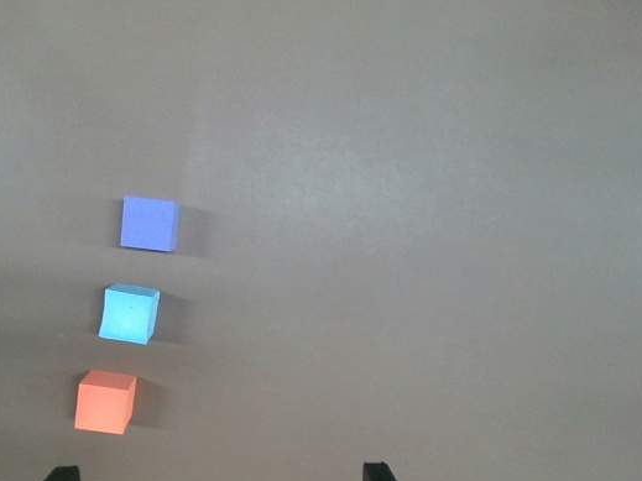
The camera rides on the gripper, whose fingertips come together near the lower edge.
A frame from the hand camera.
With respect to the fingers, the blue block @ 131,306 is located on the left.
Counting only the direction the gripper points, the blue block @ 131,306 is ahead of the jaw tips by 17 inches.
